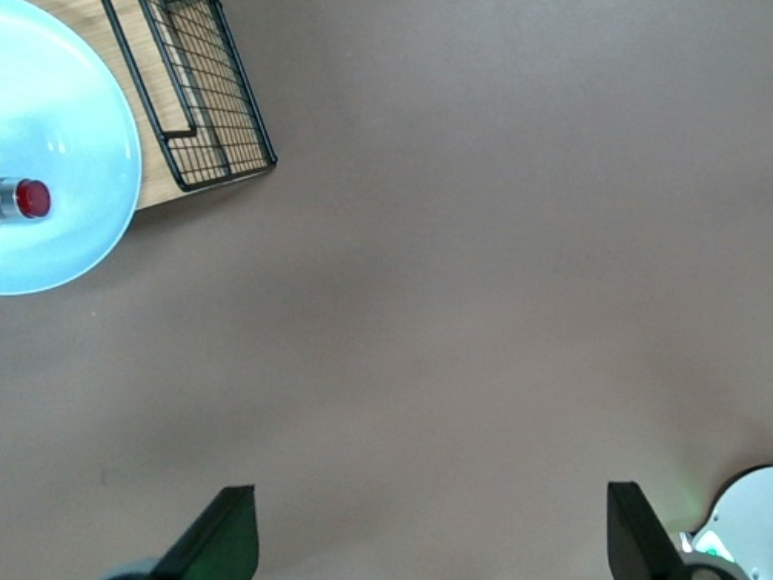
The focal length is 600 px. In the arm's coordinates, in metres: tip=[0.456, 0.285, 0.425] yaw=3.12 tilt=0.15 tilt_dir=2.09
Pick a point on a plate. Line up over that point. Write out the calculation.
Plate: pixel (45, 136)
Where the gripper would land: (421, 232)
Gap right in the image ≈ -0.237 m
Gap up in the image ≈ 0.096 m
Image right, in the arm's axes = (cos(yaw), sin(yaw)) = (cos(3.12), sin(3.12)) = (-1.000, 0.022)
Image up, in the arm's axes = (-sin(yaw), cos(yaw)) = (-0.022, -1.000)
Move = gap right × image right + gap up × image up = -0.237 × (-1.000, 0.022) + 0.096 × (-0.022, -1.000) = (0.235, -0.101) m
New position = tip + move = (0.456, 0.285) + (0.235, -0.101) = (0.691, 0.184) m
Length of the move = √(0.235² + (-0.101)²) = 0.256 m
Already lined up (within 0.02 m)? 0.256 ≥ 0.02, so no
